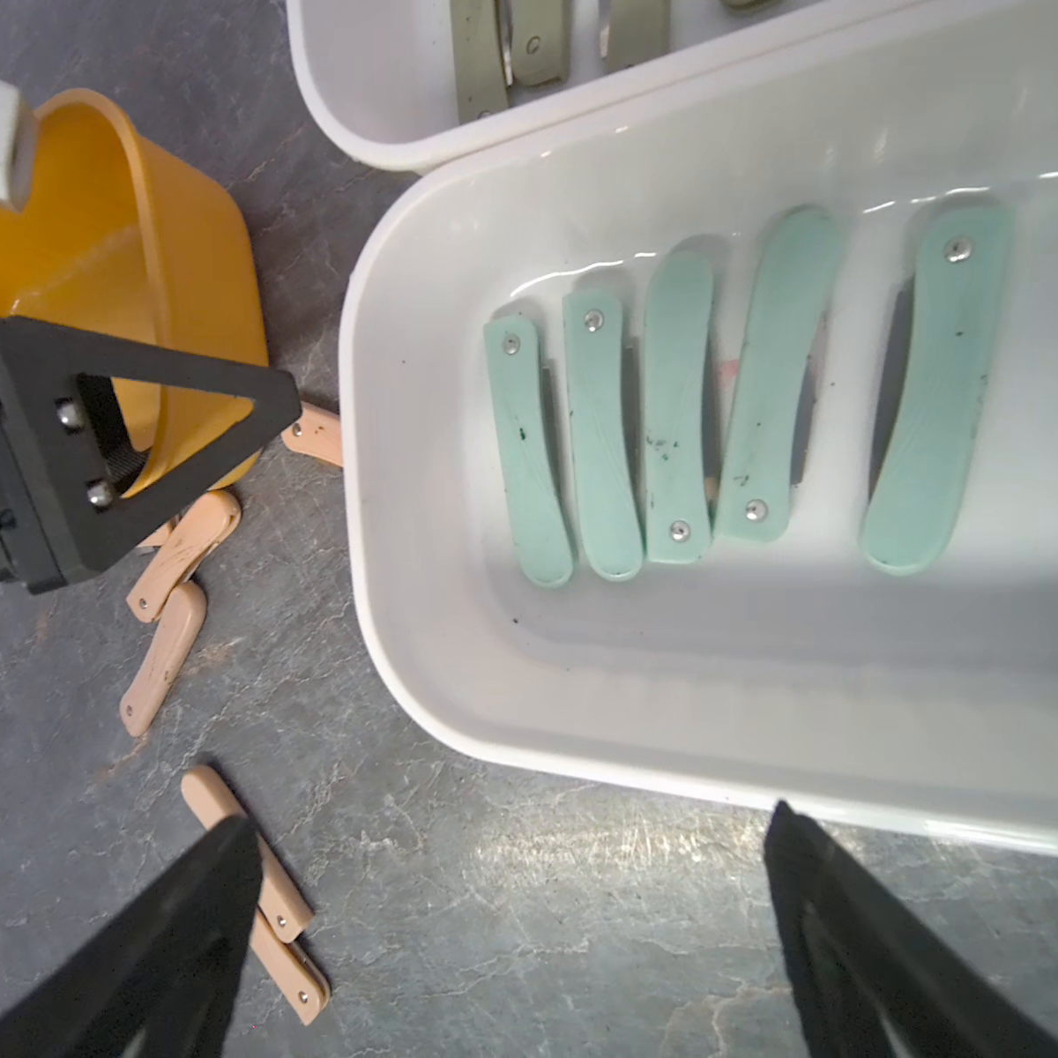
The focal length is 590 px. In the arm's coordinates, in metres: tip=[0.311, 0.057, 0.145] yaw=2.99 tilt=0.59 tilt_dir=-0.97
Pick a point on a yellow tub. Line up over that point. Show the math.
Yellow tub: at (215, 320)
Where the gripper would land: (661, 653)
Error right in the picture ≈ -0.179 m
Error up in the picture ≈ 0.121 m
Picture right, in the arm's axes = (cos(yaw), sin(yaw)) = (cos(2.99), sin(2.99)) = (-0.989, 0.151)
Picture up, in the arm's axes = (-sin(yaw), cos(yaw)) = (-0.151, -0.989)
Move = error right * picture right + error up * picture up = -0.179 * (-0.989, 0.151) + 0.121 * (-0.151, -0.989) = (0.159, -0.147) m
New position = tip + move = (0.311, 0.057) + (0.159, -0.147) = (0.470, -0.090) m
Length of the move = sqrt(0.159^2 + (-0.147)^2) = 0.217 m
Already lined up (within 0.02 m)? 0.217 >= 0.02, so no
